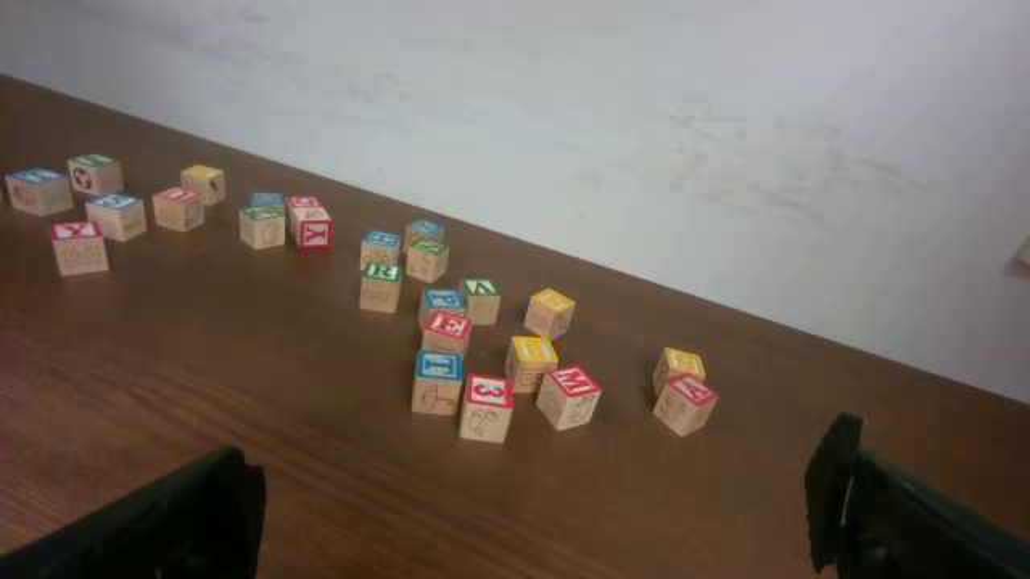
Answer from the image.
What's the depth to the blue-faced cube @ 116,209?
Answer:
44.1cm from the camera.
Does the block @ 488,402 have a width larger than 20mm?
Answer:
yes
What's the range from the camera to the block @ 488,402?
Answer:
32.8cm.
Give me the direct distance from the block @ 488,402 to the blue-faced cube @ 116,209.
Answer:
Around 36.9cm.
